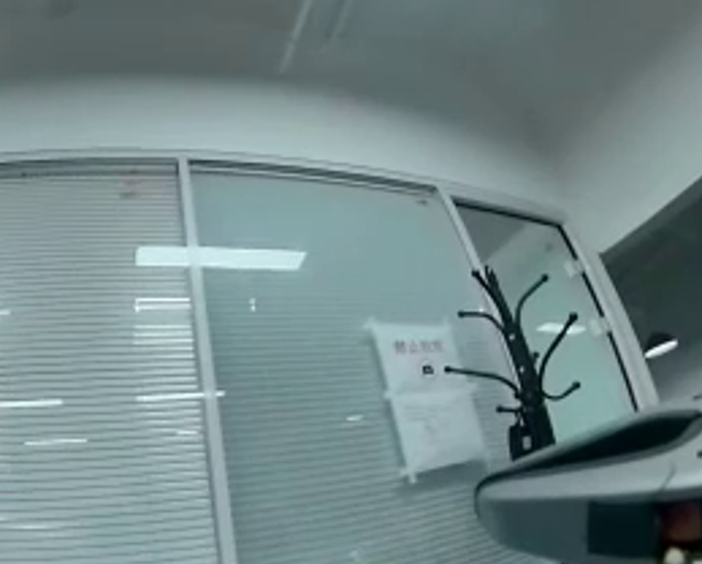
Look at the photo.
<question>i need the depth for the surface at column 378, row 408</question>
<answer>44.9 inches.</answer>
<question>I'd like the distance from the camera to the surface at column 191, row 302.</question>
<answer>41.0 inches.</answer>
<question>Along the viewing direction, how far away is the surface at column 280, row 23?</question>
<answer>81.4 inches.</answer>
